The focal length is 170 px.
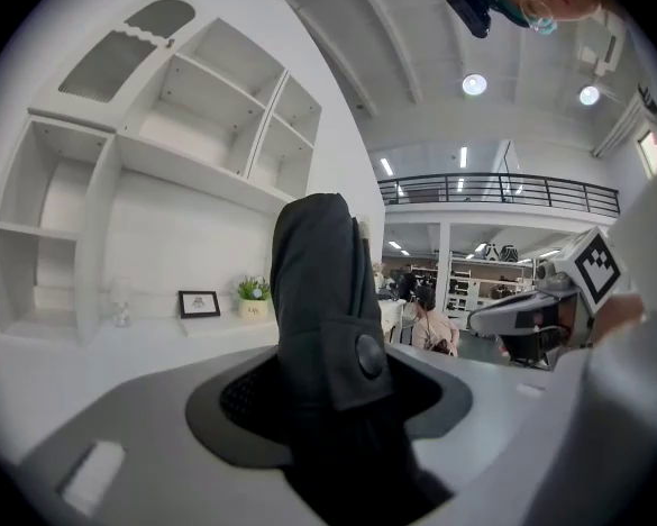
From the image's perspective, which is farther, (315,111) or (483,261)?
(483,261)

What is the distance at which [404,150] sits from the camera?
4642 mm

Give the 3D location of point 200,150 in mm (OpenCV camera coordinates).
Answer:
(-515, -454, 512)

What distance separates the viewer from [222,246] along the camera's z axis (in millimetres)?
662

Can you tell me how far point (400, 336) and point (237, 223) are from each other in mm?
2022

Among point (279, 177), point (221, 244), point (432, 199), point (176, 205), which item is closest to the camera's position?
point (176, 205)

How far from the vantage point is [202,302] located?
56.4cm

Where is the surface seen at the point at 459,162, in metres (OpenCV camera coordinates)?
(4.311, -3.325, 4.250)

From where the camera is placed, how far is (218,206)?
2.052 feet

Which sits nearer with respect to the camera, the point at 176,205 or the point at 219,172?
the point at 219,172

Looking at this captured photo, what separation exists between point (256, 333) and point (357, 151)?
1.876m

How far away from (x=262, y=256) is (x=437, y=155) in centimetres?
629.9

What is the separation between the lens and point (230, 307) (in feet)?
2.232

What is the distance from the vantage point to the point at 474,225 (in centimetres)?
307.3

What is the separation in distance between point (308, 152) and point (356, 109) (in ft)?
17.744

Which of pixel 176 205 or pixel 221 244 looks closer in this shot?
pixel 176 205

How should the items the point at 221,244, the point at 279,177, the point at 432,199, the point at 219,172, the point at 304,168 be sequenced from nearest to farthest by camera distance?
1. the point at 219,172
2. the point at 221,244
3. the point at 304,168
4. the point at 279,177
5. the point at 432,199

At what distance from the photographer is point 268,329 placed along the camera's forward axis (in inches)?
23.62

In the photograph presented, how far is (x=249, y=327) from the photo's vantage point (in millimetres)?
563

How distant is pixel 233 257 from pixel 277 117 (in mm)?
620

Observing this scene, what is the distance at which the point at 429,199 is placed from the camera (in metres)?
3.877

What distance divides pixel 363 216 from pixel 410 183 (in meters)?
3.662

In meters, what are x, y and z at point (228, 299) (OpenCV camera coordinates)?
(-0.441, 0.161, 0.680)
